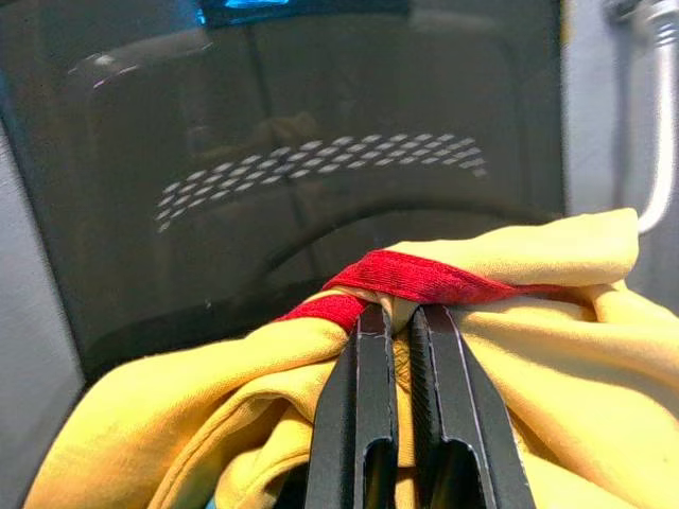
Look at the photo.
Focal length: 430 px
(1) So how far away from us is the spot at (427, 155) in this picture, in cm?
Solution: approx. 36cm
(2) Is the spot at (277, 151) more than 70cm from where the picture was taken?
Solution: nope
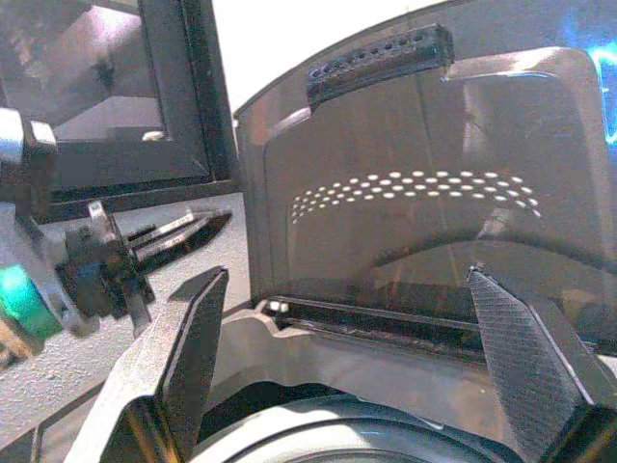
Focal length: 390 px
(3) So how far away from us is the spot at (604, 254) in this picture, in cm?
Solution: approx. 27cm
(4) Is the spot at (27, 406) more than 24cm from where the picture was taken?
Solution: yep
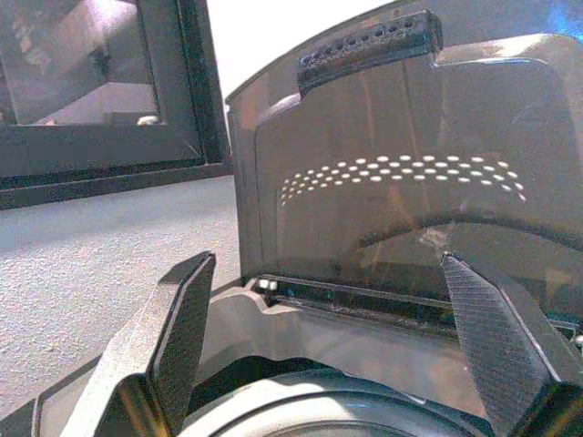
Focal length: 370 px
(5) So how far away from us is the spot at (166, 176) in this picture, in cm?
Solution: approx. 59cm
(6) Is the spot at (48, 192) more than 100cm from where the picture was taken?
Solution: nope
